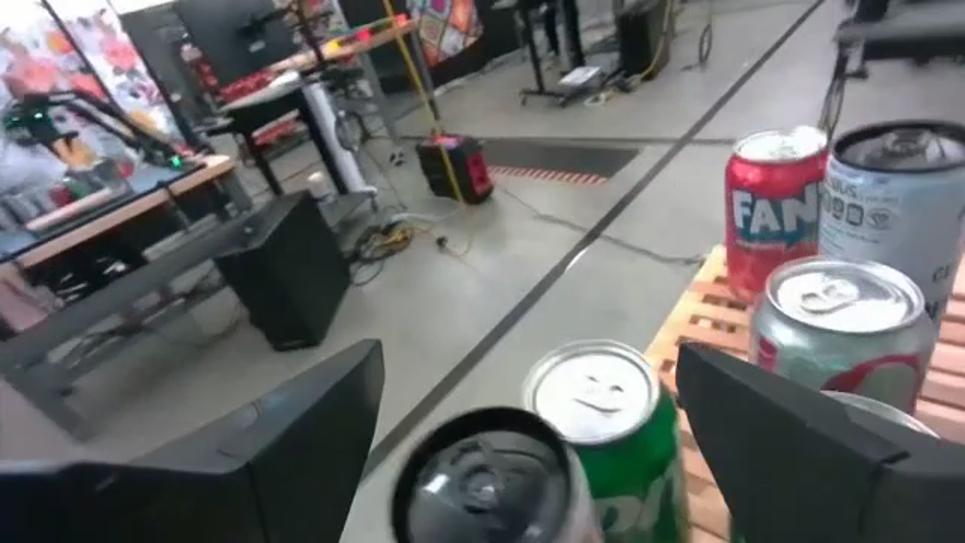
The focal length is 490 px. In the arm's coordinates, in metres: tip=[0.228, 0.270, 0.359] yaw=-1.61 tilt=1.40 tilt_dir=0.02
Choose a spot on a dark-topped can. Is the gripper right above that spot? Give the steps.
Dark-topped can: at (486, 481)
Going straight down, the gripper lands at: (574, 482)
Gap right in the picture ≈ -0.023 m
Gap up in the picture ≈ 0.003 m
Picture right, in the arm's axes = (cos(yaw), sin(yaw)) = (cos(-1.61), sin(-1.61)) = (-0.039, -0.999)
Picture up, in the arm's axes = (-sin(yaw), cos(yaw)) = (0.999, -0.039)
Move = gap right × picture right + gap up × picture up = -0.023 × (-0.039, -0.999) + 0.003 × (0.999, -0.039) = (0.004, 0.023) m
Target = tip + move = (0.228, 0.270) + (0.004, 0.023) = (0.232, 0.293) m
Length of the move = √(0.004² + 0.023²) = 0.023 m
Lined up (within 0.02 m)? 0.023 ≥ 0.02, so no
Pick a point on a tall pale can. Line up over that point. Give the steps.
Tall pale can: at (902, 190)
Going straight down, the gripper lands at: (574, 482)
Gap right in the picture ≈ 0.157 m
Gap up in the picture ≈ 0.109 m
Picture right, in the arm's axes = (cos(yaw), sin(yaw)) = (cos(-1.61), sin(-1.61)) = (-0.039, -0.999)
Picture up, in the arm's axes = (-sin(yaw), cos(yaw)) = (0.999, -0.039)
Move = gap right × picture right + gap up × picture up = 0.157 × (-0.039, -0.999) + 0.109 × (0.999, -0.039) = (0.103, -0.161) m
Target = tip + move = (0.228, 0.270) + (0.103, -0.161) = (0.331, 0.109) m
Length of the move = √(0.103² + (-0.161)²) = 0.191 m
Lined up already (within 0.02 m)? 0.191 ≥ 0.02, so no
